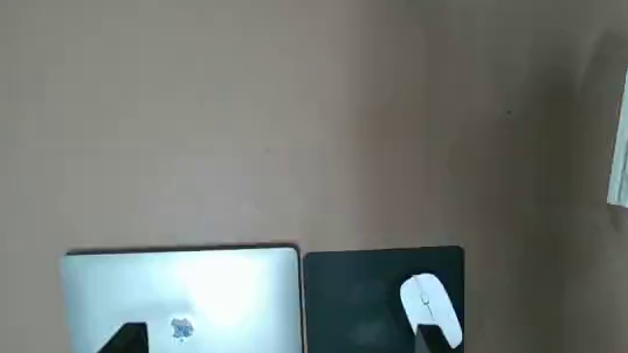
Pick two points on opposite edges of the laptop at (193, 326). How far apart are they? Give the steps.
Physical size ≈ 30.5 cm
Edge pixels: (69, 330), (301, 323)
Size in pixels = √((301 - 69)² + (330 - 323)²) = 232 px
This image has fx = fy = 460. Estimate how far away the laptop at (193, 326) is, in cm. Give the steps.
Depth = focal length · physical size / size in pixels = 460 · 30.5 / 232 = 60.5 cm
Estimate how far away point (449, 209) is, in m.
0.578
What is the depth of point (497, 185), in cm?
57.3
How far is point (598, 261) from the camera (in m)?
0.587
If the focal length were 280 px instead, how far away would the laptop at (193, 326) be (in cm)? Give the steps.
Depth = focal length · physical size / size in pixels = 280 · 30.5 / 232 = 36.8 cm
